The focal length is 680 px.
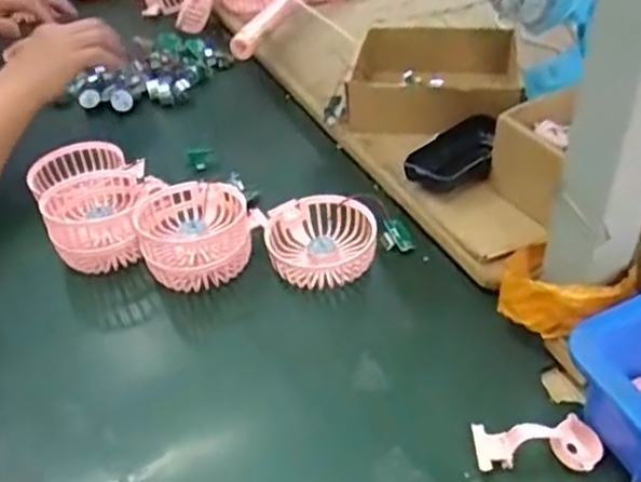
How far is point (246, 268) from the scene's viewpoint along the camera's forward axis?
565 mm

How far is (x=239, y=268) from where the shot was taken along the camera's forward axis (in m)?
0.557

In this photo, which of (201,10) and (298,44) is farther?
(201,10)

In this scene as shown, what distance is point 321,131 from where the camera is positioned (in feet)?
2.381

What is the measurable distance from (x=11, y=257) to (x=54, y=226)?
68 mm

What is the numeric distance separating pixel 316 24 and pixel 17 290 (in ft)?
1.494

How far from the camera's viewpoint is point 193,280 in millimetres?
545

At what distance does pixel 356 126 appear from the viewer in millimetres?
673

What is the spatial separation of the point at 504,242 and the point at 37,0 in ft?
2.363

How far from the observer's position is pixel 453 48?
2.399ft

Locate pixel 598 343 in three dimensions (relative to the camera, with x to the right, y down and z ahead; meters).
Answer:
(0.158, 0.058, 0.390)

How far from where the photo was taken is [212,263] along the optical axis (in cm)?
53.1

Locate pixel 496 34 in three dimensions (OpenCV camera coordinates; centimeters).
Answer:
(18.5, -21.7, 71.7)

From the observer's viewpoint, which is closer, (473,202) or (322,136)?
(473,202)

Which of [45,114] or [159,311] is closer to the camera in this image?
[159,311]

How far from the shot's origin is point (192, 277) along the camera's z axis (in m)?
0.542

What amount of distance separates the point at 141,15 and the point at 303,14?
300mm

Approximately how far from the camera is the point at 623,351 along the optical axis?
0.403m

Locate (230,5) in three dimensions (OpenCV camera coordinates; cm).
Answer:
(-12.2, -31.8, 92.8)

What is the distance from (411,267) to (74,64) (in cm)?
40.5

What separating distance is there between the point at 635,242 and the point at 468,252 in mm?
123

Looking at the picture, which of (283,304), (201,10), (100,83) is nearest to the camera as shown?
(283,304)

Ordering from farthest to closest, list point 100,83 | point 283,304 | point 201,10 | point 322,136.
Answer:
point 201,10, point 100,83, point 322,136, point 283,304
